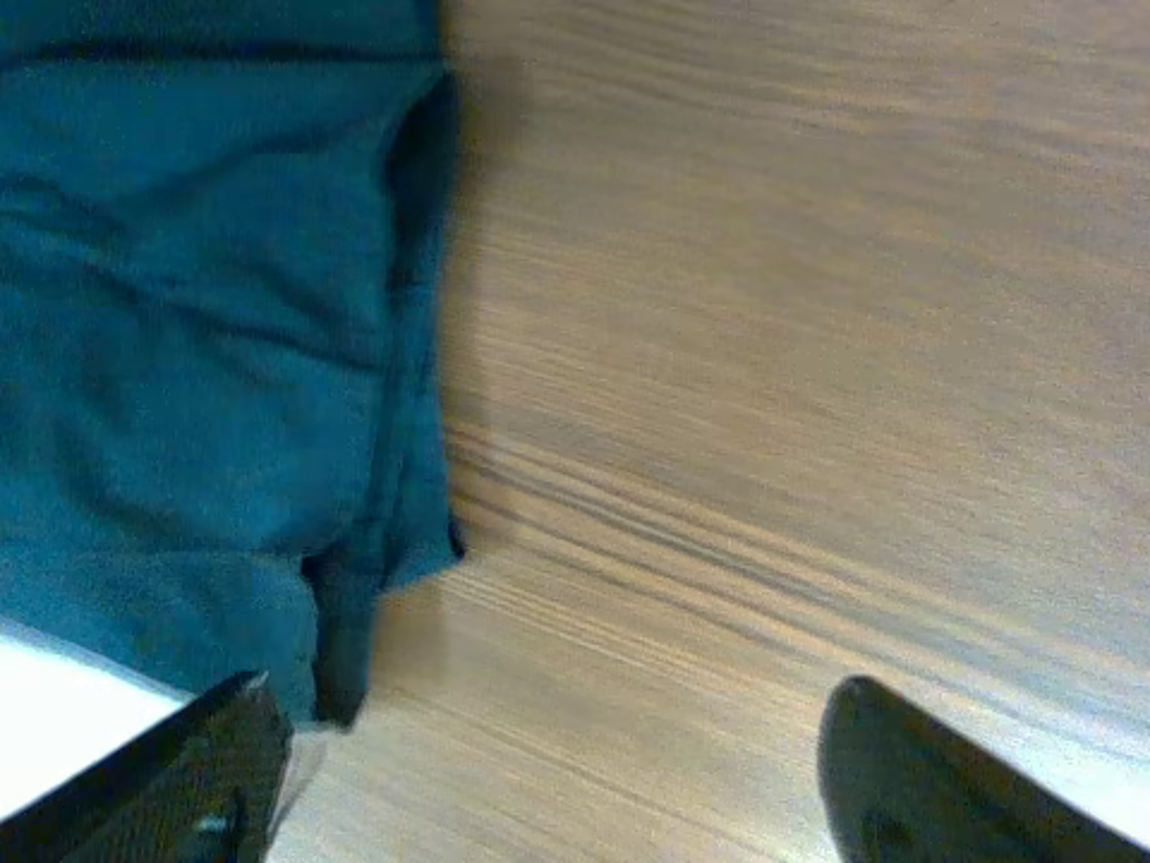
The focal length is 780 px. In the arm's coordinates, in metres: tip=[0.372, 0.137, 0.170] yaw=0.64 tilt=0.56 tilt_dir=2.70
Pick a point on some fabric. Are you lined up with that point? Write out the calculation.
Fabric: at (123, 183)
Where the gripper would land: (702, 561)
Error right in the image ≈ -0.243 m
Error up in the image ≈ 0.155 m
Image right, in the arm's axes = (cos(yaw), sin(yaw)) = (cos(0.64), sin(0.64)) = (0.802, 0.597)
Image up, in the arm's axes = (-sin(yaw), cos(yaw)) = (-0.597, 0.802)
Move = error right × image right + error up × image up = -0.243 × (0.802, 0.597) + 0.155 × (-0.597, 0.802) = (-0.287, -0.021) m
Target = tip + move = (0.372, 0.137) + (-0.287, -0.021) = (0.085, 0.116) m
Length of the move = √((-0.287)² + (-0.021)²) = 0.288 m
Lined up (within 0.02 m)? 0.288 ≥ 0.02, so no
